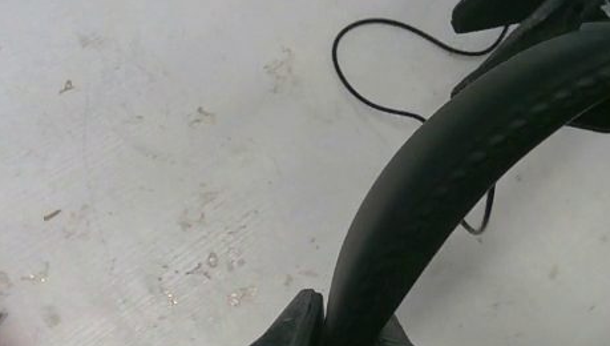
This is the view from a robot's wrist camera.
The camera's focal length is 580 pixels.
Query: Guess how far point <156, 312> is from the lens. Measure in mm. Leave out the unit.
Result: 403
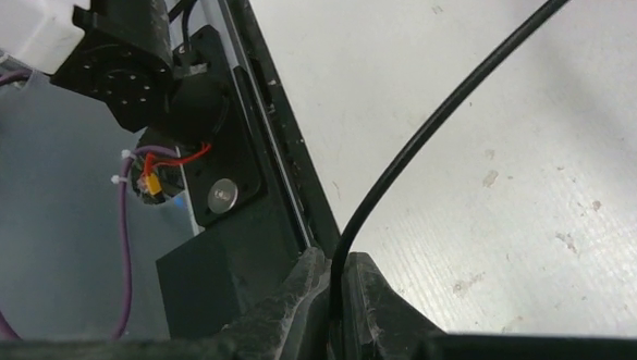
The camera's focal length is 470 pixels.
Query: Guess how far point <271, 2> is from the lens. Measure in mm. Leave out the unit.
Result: 454
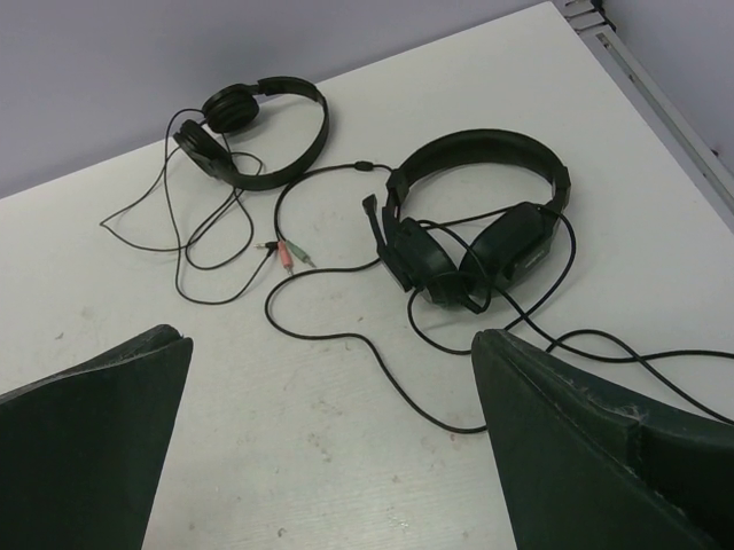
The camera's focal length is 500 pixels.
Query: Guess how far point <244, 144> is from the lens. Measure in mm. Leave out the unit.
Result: 622
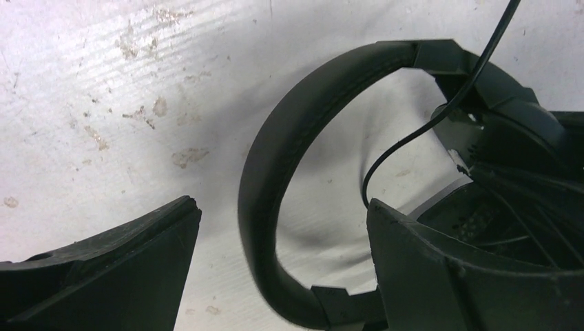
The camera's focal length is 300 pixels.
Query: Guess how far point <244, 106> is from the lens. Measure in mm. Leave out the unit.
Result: 175
